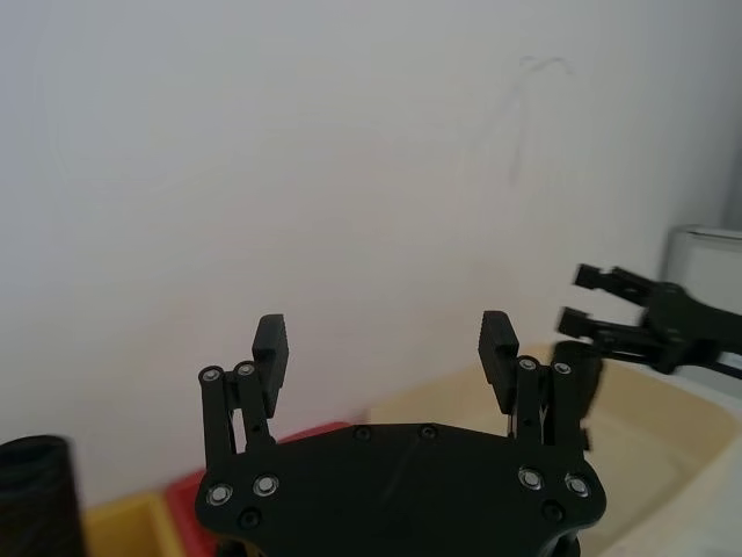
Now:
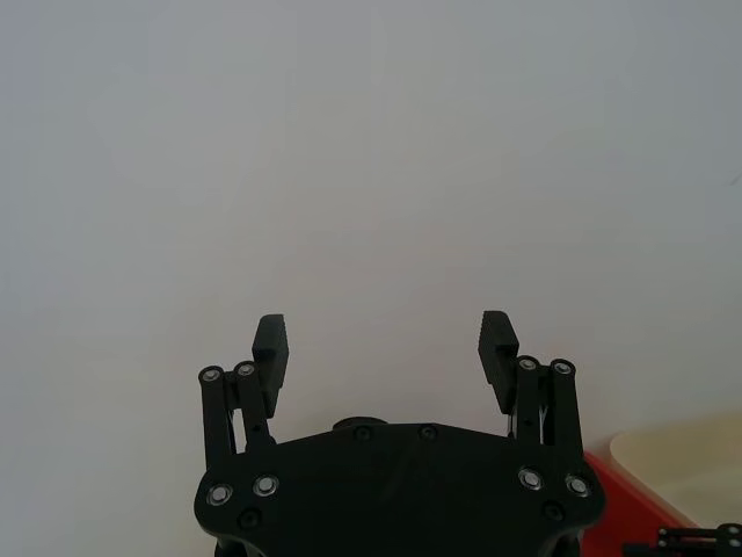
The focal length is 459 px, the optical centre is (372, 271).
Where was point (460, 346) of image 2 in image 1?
[190, 319]
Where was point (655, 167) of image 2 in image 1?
[402, 120]
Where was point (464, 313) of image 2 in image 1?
[191, 281]
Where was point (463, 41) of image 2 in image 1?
out of view
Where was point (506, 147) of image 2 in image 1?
[227, 78]
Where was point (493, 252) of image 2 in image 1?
[222, 207]
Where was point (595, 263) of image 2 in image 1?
[344, 221]
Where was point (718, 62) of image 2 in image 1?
[458, 16]
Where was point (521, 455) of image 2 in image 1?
on the gripper
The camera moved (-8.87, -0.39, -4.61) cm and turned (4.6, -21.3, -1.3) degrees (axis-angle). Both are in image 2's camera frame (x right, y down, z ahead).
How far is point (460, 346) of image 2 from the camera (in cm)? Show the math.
Same point in image 1: (190, 319)
Lens distortion: small
With the camera's turn undone = (190, 319) rotated by (-4.6, 21.3, 1.3) degrees = (367, 350)
Shift in x = 367 - 460 = -93 px
Pixels from centre = 367 - 372 = -5 px
Depth = (focal length · move right - pixels from centre · move ahead) / shift = (459 · (-8.87) - (-5) · (-4.61)) / (-93) = (-4071.33 - 23.05) / (-93) = -4094.38 / (-93) = 44.0 cm
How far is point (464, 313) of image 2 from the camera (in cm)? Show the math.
Same point in image 1: (191, 281)
Lens distortion: small
With the camera's turn undone = (191, 281) rotated by (-4.6, 21.3, 1.3) degrees = (369, 314)
Shift in x = 369 - 464 = -95 px
Pixels from centre = 369 - 372 = -3 px
Depth = (focal length · move right - pixels from centre · move ahead) / shift = (459 · (-8.87) - (-3) · (-4.61)) / (-95) = (-4071.33 - 13.83) / (-95) = -4085.16 / (-95) = 43.0 cm
